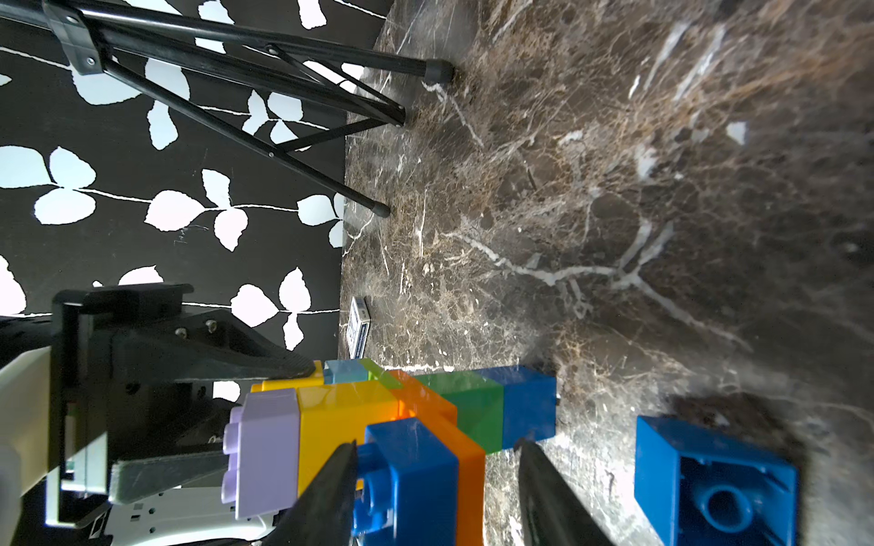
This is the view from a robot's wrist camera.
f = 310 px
For alignment with the blue lego brick near (x=714, y=490), the direction of travel is right.
The in-plane displacement between the gripper axis and the tripod amounts to 0.289 m left and 0.152 m up.
Taken left-right from the claw, the small box near (x=359, y=317) is located 0.127 m left.
Looking down the gripper's axis, the fingertips are behind the small box near (x=359, y=317) by 0.374 m.
